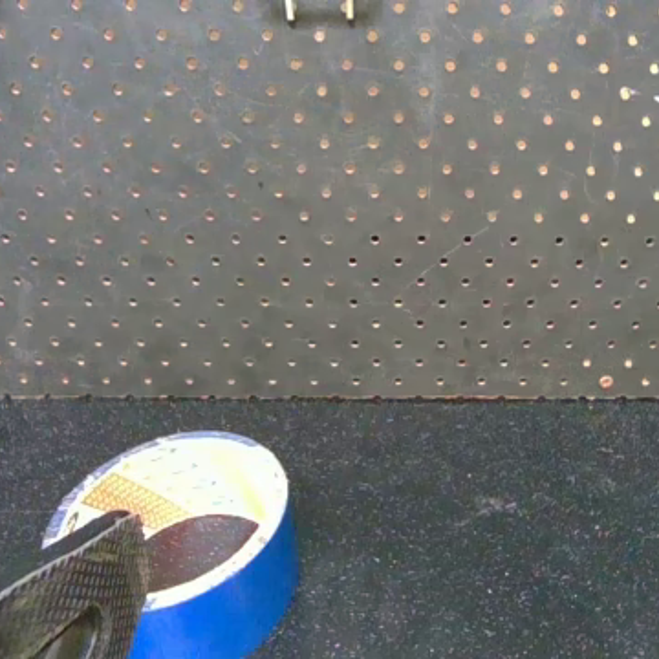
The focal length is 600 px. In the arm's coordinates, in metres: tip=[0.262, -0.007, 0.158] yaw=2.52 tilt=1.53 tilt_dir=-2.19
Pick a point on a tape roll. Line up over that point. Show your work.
Tape roll: at (178, 531)
Where the gripper would land: below the image
Error right in the image ≈ -0.113 m
Error up in the image ≈ 0.126 m
Image right, in the arm's axes = (cos(yaw), sin(yaw)) = (cos(2.52), sin(2.52)) = (-0.813, 0.582)
Image up, in the arm's axes = (-sin(yaw), cos(yaw)) = (-0.582, -0.813)
Move = error right × image right + error up × image up = -0.113 × (-0.813, 0.582) + 0.126 × (-0.582, -0.813) = (0.019, -0.168) m
Goal = tip + move = (0.262, -0.007) + (0.019, -0.168) = (0.281, -0.175) m
Distance to move = √(0.019² + (-0.168)²) = 0.169 m
Lined up before the move (within 0.02 m)? 0.169 ≥ 0.02, so no
